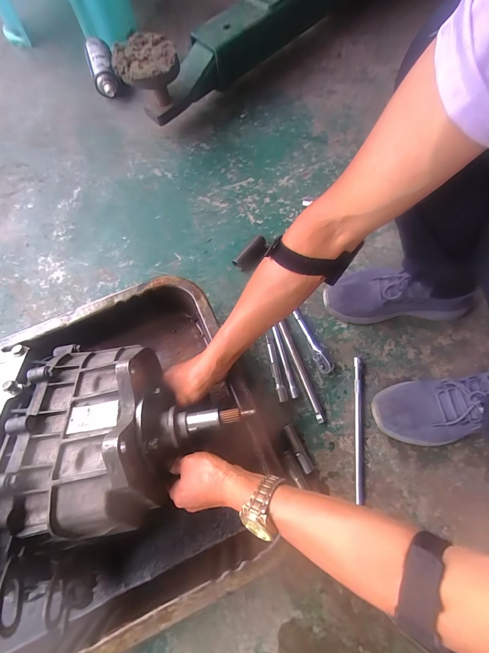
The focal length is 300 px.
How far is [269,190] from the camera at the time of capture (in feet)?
2.224

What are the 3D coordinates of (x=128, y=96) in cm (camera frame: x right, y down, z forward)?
(-28.5, -56.5, 74.5)

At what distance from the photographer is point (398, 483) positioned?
1.623 feet

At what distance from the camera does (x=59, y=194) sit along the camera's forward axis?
0.681 m

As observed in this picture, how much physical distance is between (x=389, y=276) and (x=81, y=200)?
0.660 meters

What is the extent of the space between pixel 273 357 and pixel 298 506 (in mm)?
289

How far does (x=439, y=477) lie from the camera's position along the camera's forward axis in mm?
496

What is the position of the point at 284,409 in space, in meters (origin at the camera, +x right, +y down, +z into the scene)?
(0.070, 0.145, 0.532)

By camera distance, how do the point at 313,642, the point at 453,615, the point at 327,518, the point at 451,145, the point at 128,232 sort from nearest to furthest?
the point at 453,615 → the point at 451,145 → the point at 327,518 → the point at 313,642 → the point at 128,232

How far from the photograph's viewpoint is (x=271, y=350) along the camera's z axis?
0.556 m

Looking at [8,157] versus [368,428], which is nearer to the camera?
[368,428]

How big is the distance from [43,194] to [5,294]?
0.246 metres

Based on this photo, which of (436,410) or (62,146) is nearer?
(436,410)

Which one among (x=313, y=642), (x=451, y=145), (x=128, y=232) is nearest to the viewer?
(x=451, y=145)

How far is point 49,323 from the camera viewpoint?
0.480m

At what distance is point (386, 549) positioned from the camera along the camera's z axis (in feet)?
0.763

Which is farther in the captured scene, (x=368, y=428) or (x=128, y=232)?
(x=128, y=232)

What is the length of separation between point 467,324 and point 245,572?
563 mm

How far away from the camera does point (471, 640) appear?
0.608 feet

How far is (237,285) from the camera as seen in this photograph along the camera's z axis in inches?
24.09

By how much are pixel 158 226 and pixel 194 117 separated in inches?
12.86

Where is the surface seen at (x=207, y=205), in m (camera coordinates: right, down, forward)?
(-0.082, -0.266, 0.670)

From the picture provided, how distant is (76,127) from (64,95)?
0.142m
